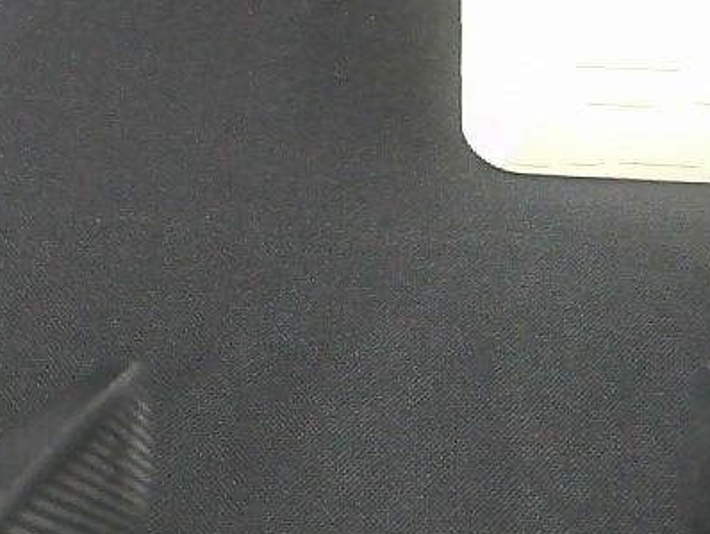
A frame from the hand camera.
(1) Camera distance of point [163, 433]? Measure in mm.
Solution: 370 millimetres
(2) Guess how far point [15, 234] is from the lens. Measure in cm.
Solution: 42.6 centimetres
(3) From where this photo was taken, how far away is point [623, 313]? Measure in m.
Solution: 0.394 metres
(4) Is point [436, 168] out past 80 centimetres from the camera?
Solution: no
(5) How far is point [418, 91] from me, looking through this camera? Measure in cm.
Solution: 47.2 centimetres
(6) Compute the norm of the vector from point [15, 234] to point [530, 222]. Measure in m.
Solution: 0.240 metres
